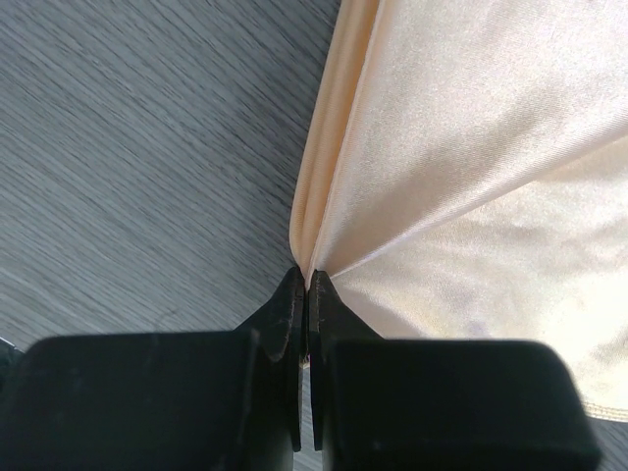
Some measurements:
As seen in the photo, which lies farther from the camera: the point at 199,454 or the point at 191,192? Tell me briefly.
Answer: The point at 191,192, it's more distant.
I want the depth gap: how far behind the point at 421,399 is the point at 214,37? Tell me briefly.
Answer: 3.6in.
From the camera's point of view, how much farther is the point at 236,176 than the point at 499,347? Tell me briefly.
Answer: About 4.1in further away.
